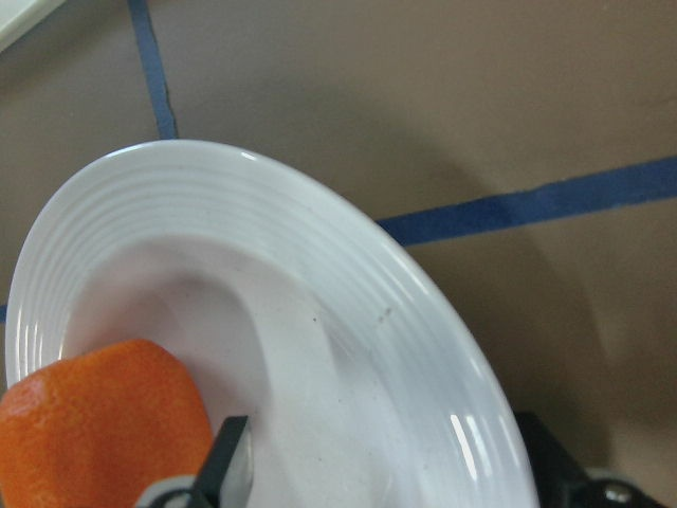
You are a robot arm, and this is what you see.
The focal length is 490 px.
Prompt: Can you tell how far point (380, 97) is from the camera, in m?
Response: Estimated at 0.150 m.

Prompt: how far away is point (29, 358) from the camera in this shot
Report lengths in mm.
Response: Roughly 208 mm.

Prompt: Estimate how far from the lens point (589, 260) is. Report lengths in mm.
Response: Looks like 130 mm.

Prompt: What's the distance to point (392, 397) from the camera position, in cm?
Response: Roughly 13.7 cm from the viewpoint.

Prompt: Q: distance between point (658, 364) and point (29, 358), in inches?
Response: Roughly 9.1 in.

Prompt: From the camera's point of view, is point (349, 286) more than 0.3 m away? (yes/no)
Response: No.

